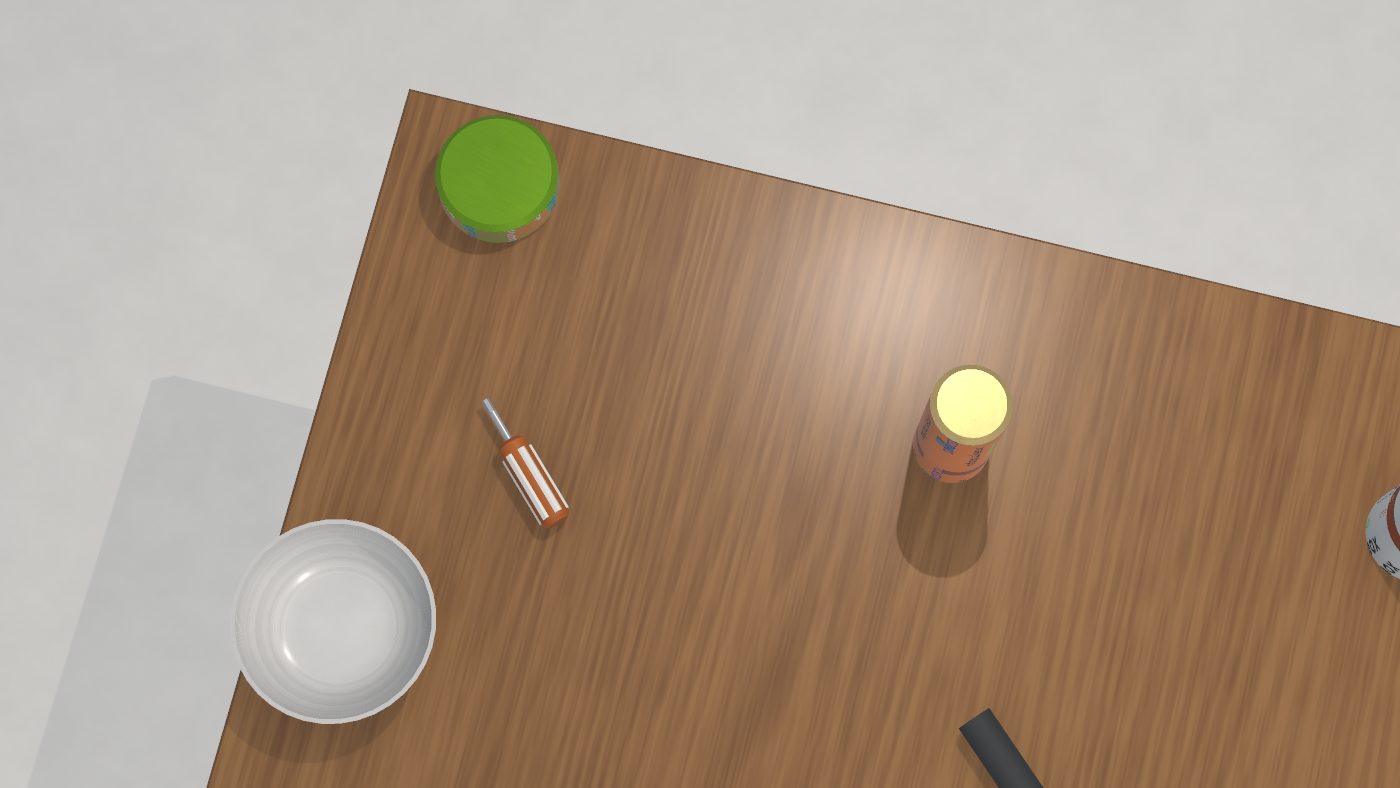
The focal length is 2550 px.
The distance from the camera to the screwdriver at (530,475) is 1.73 m.
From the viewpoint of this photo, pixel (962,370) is 1.64 m away.
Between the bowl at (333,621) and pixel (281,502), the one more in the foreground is the bowl at (333,621).
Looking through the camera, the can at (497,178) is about 1.77 m away.
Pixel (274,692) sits 1.69 m from the camera.
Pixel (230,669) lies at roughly 2.37 m from the camera.
